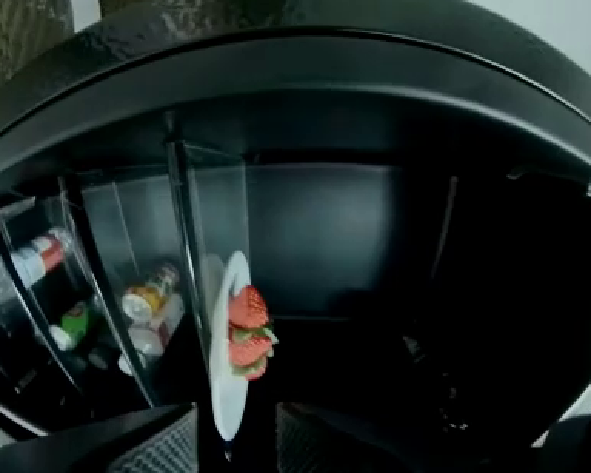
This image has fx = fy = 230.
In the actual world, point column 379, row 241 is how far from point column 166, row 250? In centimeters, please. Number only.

36.8

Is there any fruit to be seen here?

Yes, there are red strawberries.

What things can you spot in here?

Strawberries, a white plate, bottles, clear-walled shelves and gripper fingers.

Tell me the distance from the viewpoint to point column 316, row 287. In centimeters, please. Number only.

41.5

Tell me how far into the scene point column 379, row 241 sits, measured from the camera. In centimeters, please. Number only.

40.3

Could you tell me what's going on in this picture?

A gripper is near a white plate of strawberries inside a dark fridge-like compartment, with bottles on clear-walled shelves to the left.

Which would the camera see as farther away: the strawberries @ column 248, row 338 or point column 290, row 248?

point column 290, row 248

